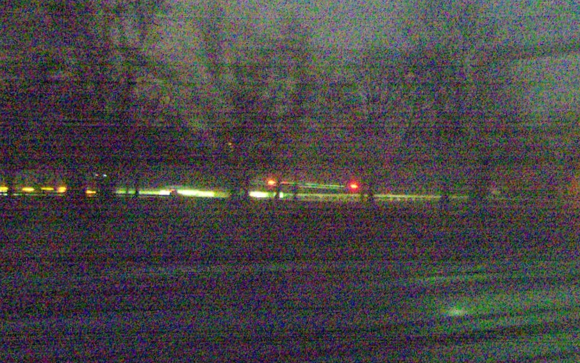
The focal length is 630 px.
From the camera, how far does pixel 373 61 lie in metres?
2.22

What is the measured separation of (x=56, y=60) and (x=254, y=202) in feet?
107

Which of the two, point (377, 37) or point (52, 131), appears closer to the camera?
point (377, 37)

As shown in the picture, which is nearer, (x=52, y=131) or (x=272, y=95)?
(x=52, y=131)

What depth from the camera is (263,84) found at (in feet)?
77.7

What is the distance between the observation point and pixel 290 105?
93.9 feet

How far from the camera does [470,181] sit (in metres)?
22.6

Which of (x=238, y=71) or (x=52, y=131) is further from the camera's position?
(x=238, y=71)

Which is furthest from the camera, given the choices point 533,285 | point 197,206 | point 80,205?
point 197,206

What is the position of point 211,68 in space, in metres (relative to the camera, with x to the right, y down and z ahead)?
(-2.95, -4.14, 24.66)

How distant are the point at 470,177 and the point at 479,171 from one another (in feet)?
1.50

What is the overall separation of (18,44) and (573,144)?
209 ft

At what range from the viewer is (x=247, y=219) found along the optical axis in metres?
40.9

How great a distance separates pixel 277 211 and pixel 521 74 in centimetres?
2034

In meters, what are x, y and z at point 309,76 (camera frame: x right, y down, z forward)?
(0.79, -3.93, 24.83)

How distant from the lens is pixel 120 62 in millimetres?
27284

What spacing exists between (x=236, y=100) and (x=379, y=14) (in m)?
25.5

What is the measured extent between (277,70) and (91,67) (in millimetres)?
7232

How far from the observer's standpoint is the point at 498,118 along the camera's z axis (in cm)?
3942

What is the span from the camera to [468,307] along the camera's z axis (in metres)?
2.51

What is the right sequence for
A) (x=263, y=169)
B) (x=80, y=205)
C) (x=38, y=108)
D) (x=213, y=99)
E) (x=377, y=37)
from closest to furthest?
(x=377, y=37) < (x=38, y=108) < (x=213, y=99) < (x=263, y=169) < (x=80, y=205)

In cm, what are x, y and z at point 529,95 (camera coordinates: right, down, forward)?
(1542, -535, 3973)

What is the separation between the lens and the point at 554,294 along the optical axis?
2711 mm
